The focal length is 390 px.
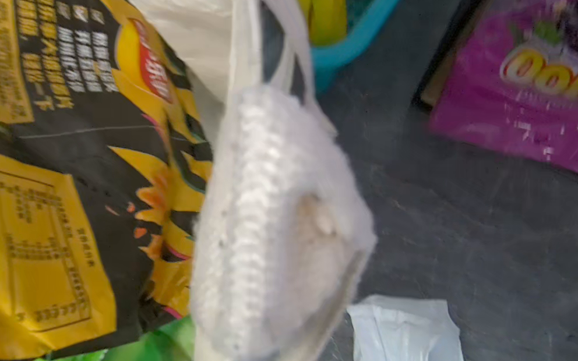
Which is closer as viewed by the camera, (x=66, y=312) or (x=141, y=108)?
(x=66, y=312)

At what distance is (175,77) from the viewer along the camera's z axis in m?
0.171

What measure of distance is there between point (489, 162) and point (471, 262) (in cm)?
8.0

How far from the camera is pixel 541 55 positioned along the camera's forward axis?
312 mm

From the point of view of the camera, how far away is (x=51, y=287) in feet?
0.351

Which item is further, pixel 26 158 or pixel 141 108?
pixel 141 108

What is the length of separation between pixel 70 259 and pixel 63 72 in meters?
0.067

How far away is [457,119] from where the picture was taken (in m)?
0.320

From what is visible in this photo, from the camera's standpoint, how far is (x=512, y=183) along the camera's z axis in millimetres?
362

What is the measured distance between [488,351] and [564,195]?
12.7cm

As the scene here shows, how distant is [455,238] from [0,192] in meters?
0.326

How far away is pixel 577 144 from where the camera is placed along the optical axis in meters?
0.299

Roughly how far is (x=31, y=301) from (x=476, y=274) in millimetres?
320

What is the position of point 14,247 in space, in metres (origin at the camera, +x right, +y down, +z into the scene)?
(-0.081, 0.018, 0.101)

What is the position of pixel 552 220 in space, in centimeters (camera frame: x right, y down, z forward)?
(19.0, 3.1, 35.2)

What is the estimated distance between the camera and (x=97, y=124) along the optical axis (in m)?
0.137

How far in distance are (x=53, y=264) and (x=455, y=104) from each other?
28.8 centimetres

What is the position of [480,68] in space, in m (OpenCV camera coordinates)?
(0.120, -0.067, 0.307)

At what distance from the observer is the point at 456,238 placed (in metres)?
0.347

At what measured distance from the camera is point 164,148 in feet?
0.502
